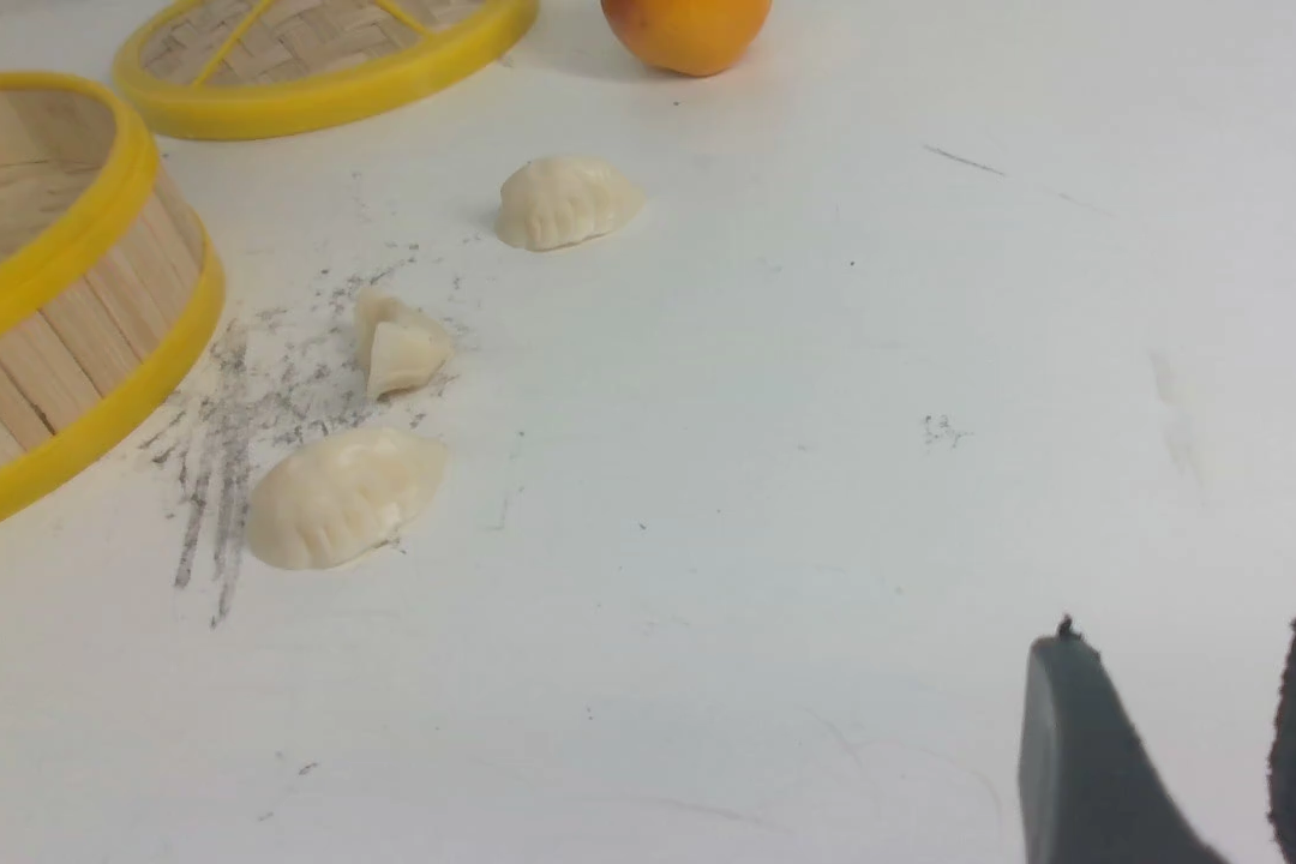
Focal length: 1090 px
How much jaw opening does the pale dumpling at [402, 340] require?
25mm
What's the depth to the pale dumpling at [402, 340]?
327mm
